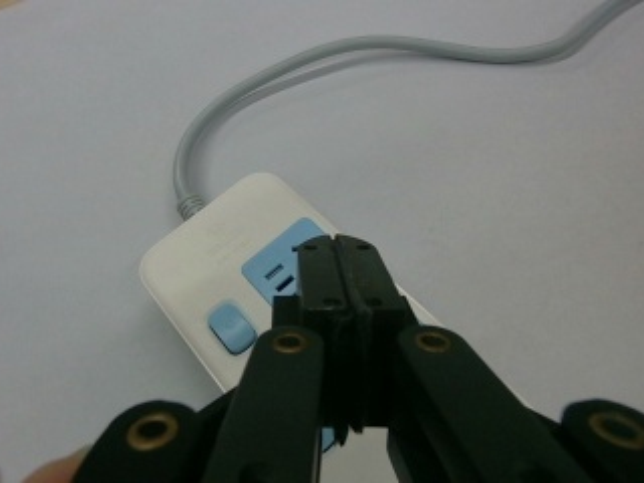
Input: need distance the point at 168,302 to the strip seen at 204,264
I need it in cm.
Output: Around 2.0 cm
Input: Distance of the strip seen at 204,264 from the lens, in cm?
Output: Around 16.7 cm
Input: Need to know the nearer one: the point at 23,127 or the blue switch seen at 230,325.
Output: The blue switch seen at 230,325
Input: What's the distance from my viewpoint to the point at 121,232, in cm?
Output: Around 21.1 cm
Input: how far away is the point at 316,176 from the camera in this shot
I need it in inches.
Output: Around 8.6 in
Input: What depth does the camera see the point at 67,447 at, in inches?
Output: Around 6.5 in
